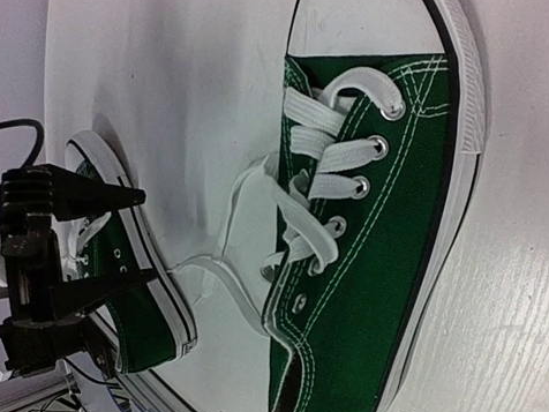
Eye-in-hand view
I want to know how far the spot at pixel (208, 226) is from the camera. 300 mm
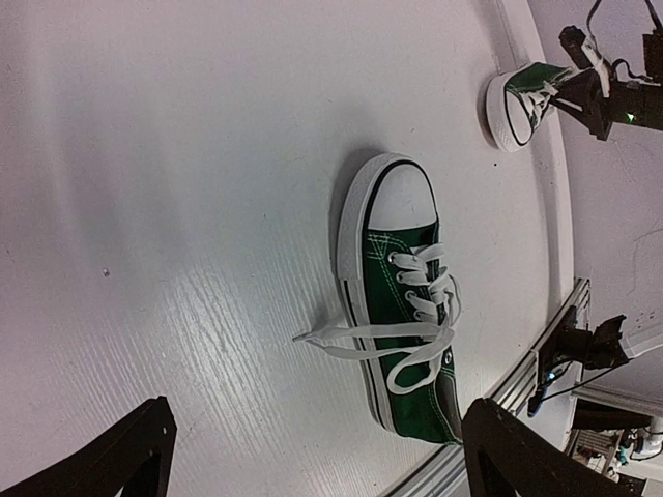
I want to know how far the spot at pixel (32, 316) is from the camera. 152 mm
